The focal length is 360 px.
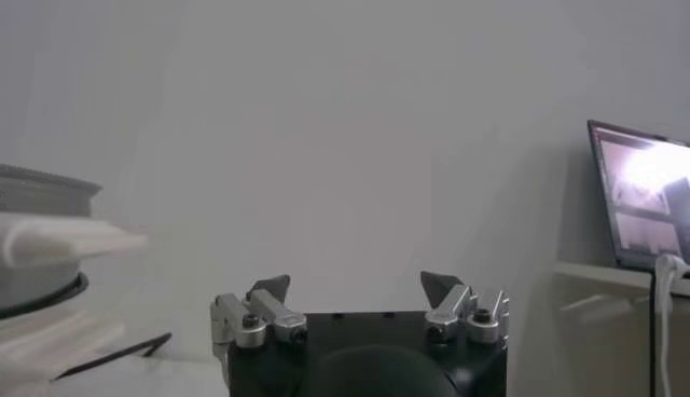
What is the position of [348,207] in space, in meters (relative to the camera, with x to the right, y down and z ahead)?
(0.002, 0.004, 0.559)

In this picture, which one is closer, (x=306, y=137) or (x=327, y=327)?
(x=327, y=327)

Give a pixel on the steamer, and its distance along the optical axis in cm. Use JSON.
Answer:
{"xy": [42, 248], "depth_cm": 16.0}

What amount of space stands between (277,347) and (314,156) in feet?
1.417

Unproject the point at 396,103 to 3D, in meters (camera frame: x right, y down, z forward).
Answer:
(0.080, -0.168, 0.587)

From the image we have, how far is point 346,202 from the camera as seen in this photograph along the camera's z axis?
1.834 ft

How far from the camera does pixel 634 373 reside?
524 millimetres

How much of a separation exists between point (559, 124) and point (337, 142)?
414mm

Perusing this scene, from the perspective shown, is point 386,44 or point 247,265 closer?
point 247,265

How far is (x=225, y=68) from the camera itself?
0.539 metres

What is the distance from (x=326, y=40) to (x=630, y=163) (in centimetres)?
56.4

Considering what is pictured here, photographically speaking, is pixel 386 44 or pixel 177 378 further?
pixel 386 44

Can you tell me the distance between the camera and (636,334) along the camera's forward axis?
49.7cm

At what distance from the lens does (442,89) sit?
23.85 inches

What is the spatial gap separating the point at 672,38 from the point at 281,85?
2.601ft

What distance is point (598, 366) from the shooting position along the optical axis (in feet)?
1.848

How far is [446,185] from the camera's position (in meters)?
0.592

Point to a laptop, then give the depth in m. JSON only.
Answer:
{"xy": [643, 211], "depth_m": 0.574}

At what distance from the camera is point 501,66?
2.076 feet
